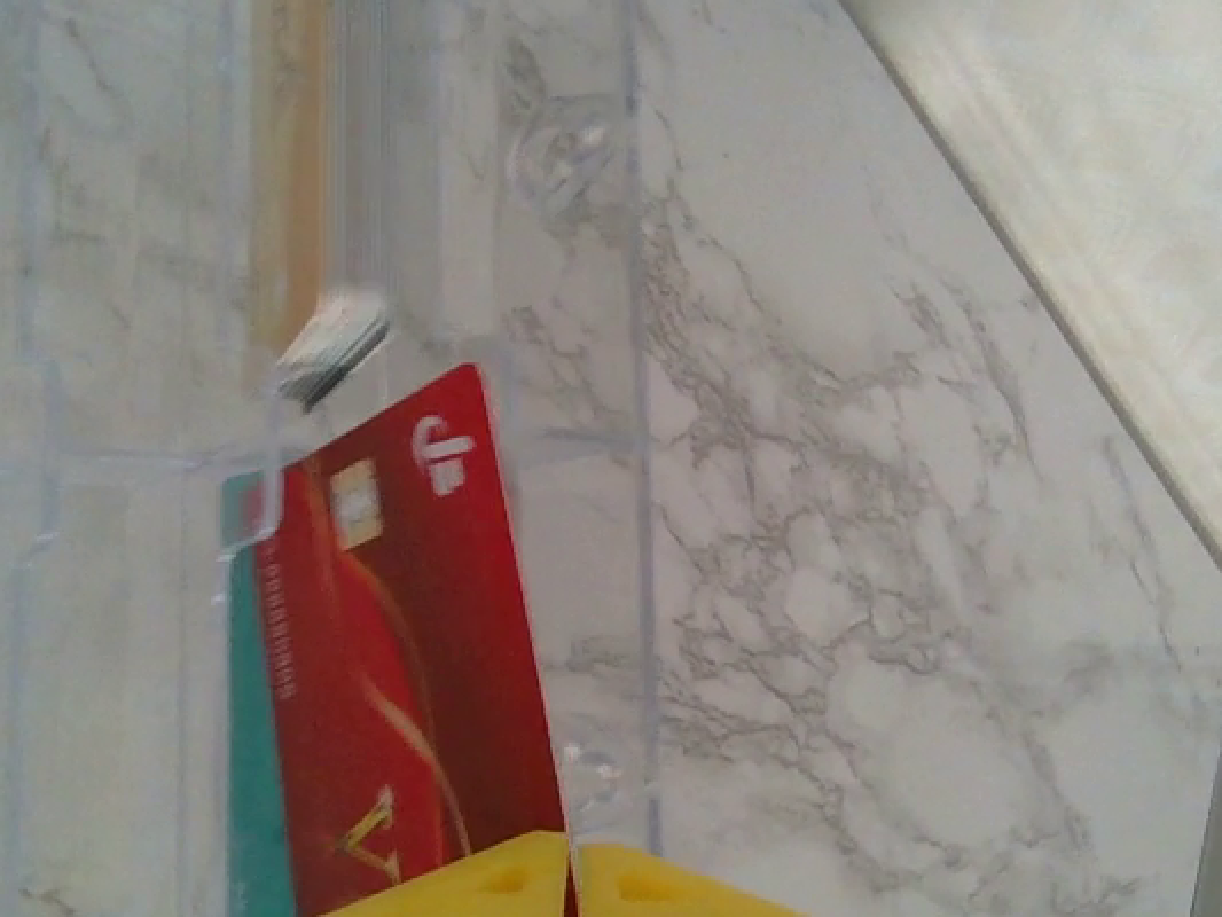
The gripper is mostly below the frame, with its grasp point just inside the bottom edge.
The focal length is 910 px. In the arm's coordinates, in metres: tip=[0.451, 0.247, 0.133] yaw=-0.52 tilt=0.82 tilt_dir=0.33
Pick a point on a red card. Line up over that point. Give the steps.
Red card: pixel (411, 668)
Where the gripper would land: (248, 774)
Offset right in the picture ≈ -0.009 m (measured parallel to the ground, though from here the point appears right of the landing spot)
Offset up in the picture ≈ 0.022 m
Picture right, in the arm's axes = (cos(yaw), sin(yaw)) = (cos(-0.52), sin(-0.52)) = (0.868, -0.497)
Picture up, in the arm's axes = (-sin(yaw), cos(yaw)) = (0.497, 0.868)
Move = offset right × picture right + offset up × picture up = -0.009 × (0.868, -0.497) + 0.022 × (0.497, 0.868) = (0.003, 0.024) m
Goal = tip + move = (0.451, 0.247) + (0.003, 0.024) = (0.454, 0.271) m
Distance to move = √(0.003² + 0.024²) = 0.024 m
Lined up to begin with (within 0.02 m)? 0.024 ≥ 0.02, so no
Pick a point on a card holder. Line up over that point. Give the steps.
Card holder: pixel (457, 207)
Where the gripper would land: (248, 774)
Offset right in the picture ≈ 0.042 m
Offset up in the picture ≈ 0.139 m
Picture right, in the arm's axes = (cos(yaw), sin(yaw)) = (cos(-0.52), sin(-0.52)) = (0.868, -0.497)
Picture up, in the arm's axes = (-sin(yaw), cos(yaw)) = (0.497, 0.868)
Move = offset right × picture right + offset up × picture up = 0.042 × (0.868, -0.497) + 0.139 × (0.497, 0.868) = (0.106, 0.100) m
Goal = tip + move = (0.451, 0.247) + (0.106, 0.100) = (0.557, 0.347) m
Distance to move = √(0.106² + 0.100²) = 0.146 m
Lined up to begin with (within 0.02 m)? 0.146 ≥ 0.02, so no
